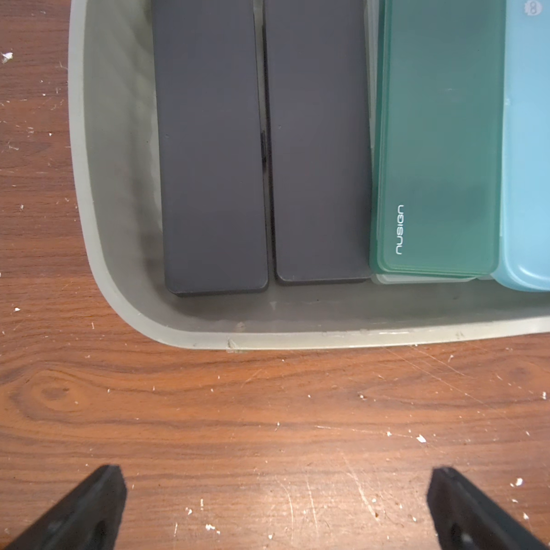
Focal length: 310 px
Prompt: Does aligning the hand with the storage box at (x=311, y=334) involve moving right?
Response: yes

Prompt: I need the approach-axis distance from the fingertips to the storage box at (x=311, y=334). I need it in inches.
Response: Still 3.2 in.

